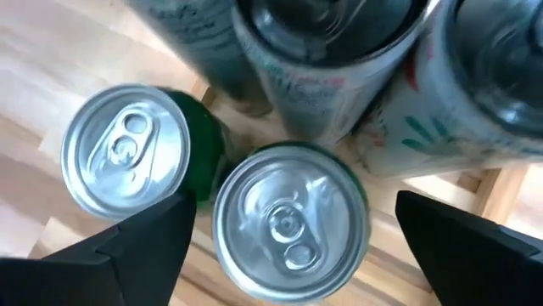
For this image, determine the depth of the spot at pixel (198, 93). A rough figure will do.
About 0.23 m from the camera.
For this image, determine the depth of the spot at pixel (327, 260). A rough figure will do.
About 0.09 m from the camera.
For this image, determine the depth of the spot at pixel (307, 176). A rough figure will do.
About 0.10 m from the camera.
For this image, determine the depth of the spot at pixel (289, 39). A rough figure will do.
About 0.07 m from the camera.
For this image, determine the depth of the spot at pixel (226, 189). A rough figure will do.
About 0.10 m from the camera.
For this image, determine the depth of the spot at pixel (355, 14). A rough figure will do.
About 0.07 m from the camera.
